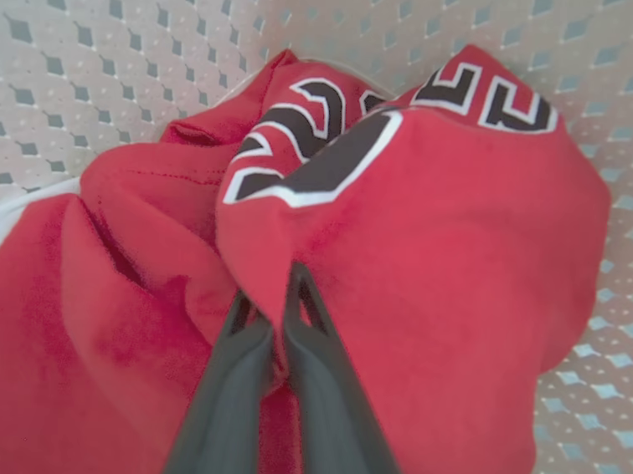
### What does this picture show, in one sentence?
A gripper is holding a bunched-up piece of red fabric with black and white markings in front of a pale surface full of small holes.

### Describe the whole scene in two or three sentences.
A dark gripper reaches in from the bottom of the view and pinches a fold of red fabric with black and white lettering or markings. The crumpled fabric lies against a pale, perforated surface, and a bit of white shows at the left edge.

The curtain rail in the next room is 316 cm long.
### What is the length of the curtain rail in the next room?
316 cm

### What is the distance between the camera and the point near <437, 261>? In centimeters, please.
~12.3 cm

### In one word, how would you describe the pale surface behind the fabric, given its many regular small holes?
Perforated

